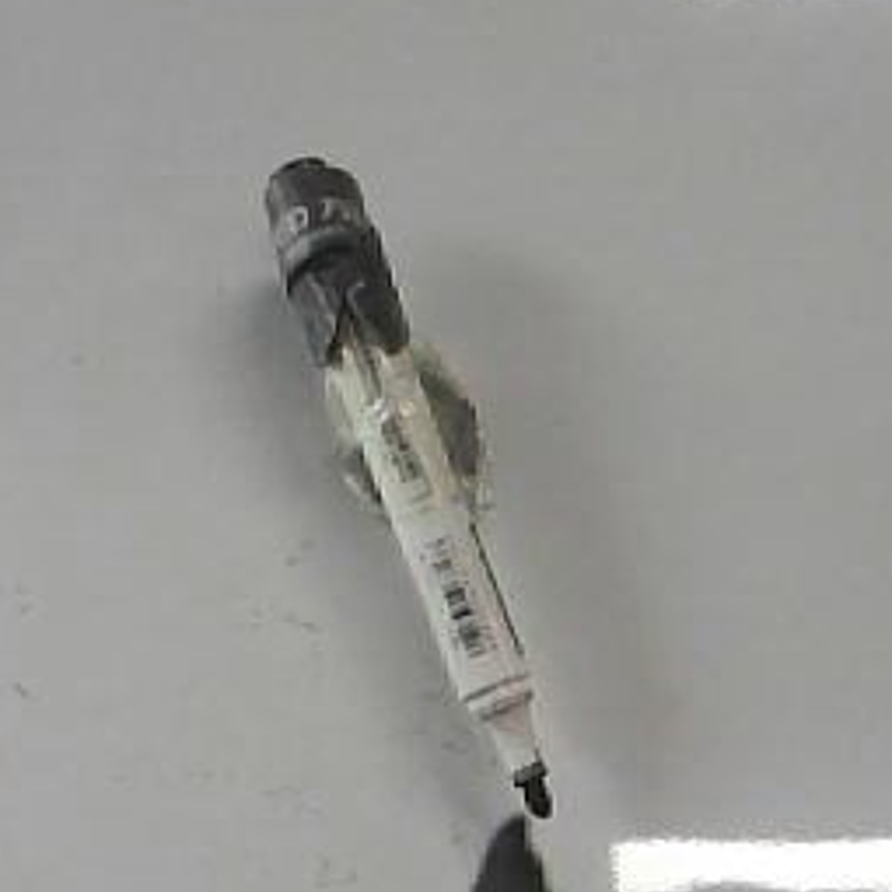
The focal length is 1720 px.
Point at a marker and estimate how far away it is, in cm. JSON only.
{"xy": [404, 418], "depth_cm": 33.1}
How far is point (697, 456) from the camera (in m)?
0.354
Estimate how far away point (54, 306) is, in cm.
36.4
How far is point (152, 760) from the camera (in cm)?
34.5
